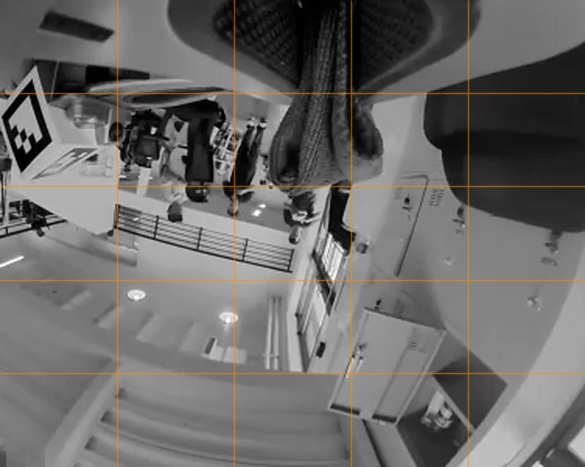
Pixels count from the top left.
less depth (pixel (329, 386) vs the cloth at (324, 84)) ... the cloth at (324, 84)
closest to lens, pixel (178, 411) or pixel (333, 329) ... pixel (178, 411)
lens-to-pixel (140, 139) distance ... 3.6 metres
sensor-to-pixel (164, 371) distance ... 1.7 metres
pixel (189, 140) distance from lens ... 1.9 metres
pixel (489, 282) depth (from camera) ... 0.5 metres
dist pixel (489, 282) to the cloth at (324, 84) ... 0.6 metres
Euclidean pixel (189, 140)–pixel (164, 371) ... 1.9 metres
